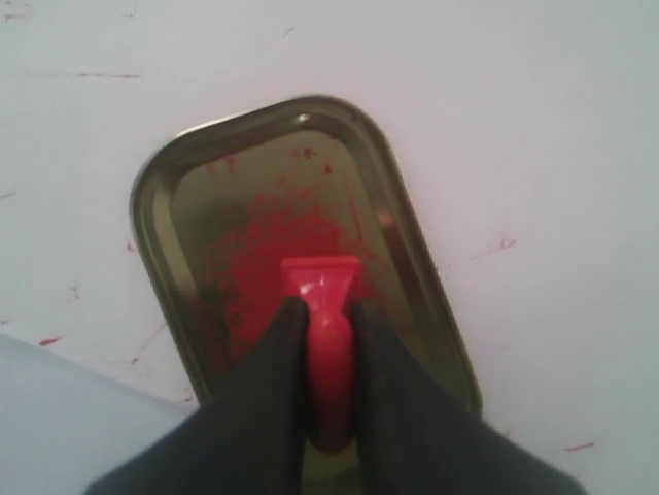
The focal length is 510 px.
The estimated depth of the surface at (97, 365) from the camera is 6.4 in.
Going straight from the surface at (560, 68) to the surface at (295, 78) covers 3.8 in.
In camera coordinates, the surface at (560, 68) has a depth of 7.3 in.
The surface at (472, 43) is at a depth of 7.1 in.
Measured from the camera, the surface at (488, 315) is 7.0 in away.
